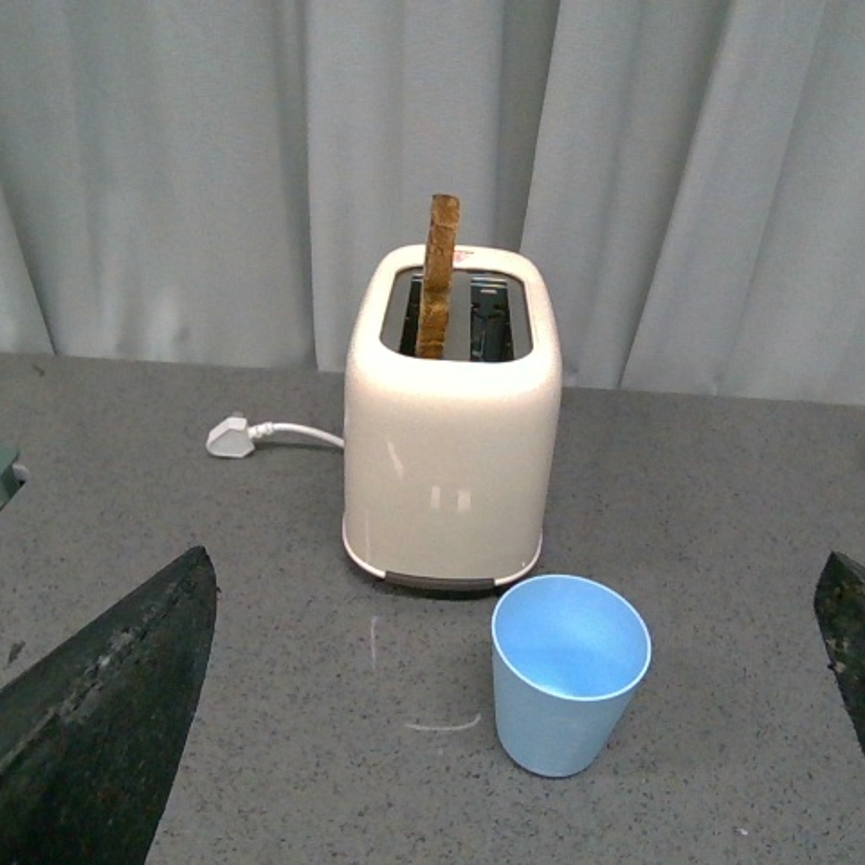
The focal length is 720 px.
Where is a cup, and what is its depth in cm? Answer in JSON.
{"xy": [572, 640], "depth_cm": 39.8}
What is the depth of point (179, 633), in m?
0.087
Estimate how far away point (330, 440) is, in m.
0.603
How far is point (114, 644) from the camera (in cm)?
7.7
